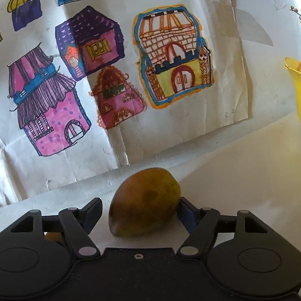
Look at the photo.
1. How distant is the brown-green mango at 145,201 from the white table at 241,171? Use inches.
Roughly 5 in.
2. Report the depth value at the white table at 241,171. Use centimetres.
Roughly 17 cm.
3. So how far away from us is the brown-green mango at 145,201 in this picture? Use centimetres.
Roughly 11 cm.
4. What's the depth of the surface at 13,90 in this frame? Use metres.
Roughly 0.12 m.
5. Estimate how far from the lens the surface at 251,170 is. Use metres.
Roughly 0.17 m.
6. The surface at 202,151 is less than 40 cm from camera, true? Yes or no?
Yes.
